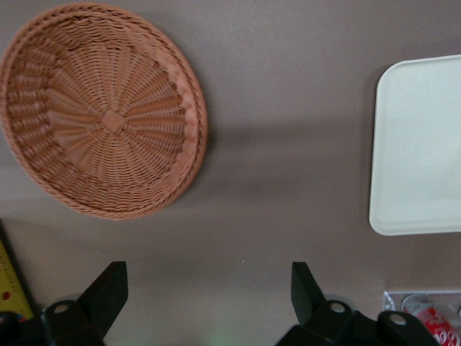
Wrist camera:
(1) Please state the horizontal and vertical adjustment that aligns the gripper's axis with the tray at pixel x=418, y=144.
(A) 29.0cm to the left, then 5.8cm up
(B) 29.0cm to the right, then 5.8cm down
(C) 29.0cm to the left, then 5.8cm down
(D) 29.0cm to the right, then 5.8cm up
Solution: (D) 29.0cm to the right, then 5.8cm up
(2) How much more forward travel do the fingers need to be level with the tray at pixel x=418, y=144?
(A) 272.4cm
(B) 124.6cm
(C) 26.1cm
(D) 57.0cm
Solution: (C) 26.1cm
